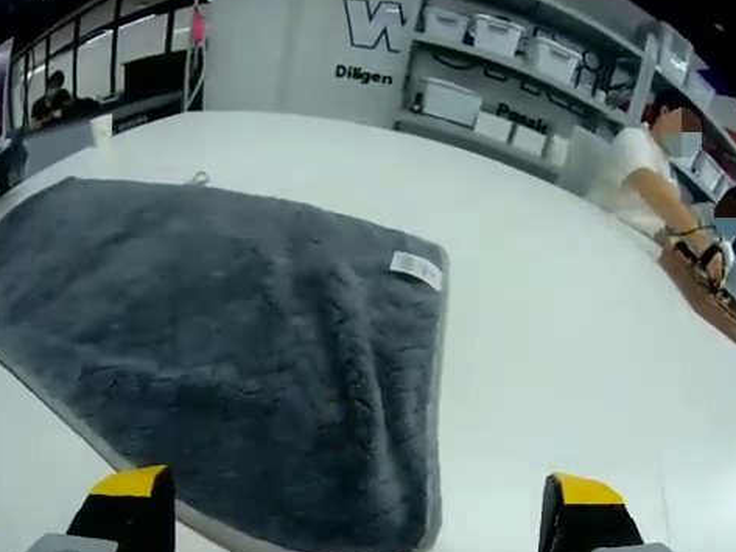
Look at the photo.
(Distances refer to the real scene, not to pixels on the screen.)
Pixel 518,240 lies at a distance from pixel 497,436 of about 34 centimetres.
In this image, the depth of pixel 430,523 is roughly 12 centimetres.
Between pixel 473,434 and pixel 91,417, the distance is 24 centimetres.
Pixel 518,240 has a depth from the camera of 45 centimetres.
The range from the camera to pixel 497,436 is 18 centimetres.
